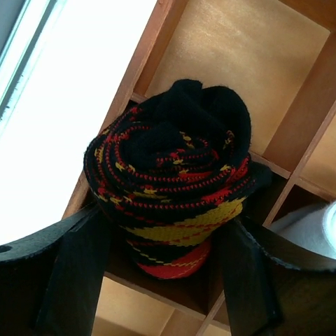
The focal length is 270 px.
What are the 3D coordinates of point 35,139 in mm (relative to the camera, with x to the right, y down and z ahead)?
(-88, -19, 184)

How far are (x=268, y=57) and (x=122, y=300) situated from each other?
0.600ft

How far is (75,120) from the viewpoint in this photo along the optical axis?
0.592 feet

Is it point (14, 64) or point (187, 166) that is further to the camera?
point (14, 64)

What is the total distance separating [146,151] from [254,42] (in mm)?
102

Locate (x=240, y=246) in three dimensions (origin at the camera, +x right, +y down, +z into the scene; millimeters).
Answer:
(25, 27, 91)

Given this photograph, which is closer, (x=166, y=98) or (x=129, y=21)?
(x=166, y=98)

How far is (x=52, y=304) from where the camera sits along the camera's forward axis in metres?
0.08

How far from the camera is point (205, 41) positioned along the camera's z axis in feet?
0.51

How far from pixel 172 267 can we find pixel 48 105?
13.0cm

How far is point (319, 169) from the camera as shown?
0.17 m

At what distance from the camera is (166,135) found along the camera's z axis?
10.0 centimetres

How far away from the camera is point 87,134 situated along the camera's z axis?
0.603ft

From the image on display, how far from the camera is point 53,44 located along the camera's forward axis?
0.17m

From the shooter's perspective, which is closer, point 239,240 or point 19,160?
point 239,240

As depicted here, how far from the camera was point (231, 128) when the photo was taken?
103mm

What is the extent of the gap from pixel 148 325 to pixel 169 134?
15.8 centimetres
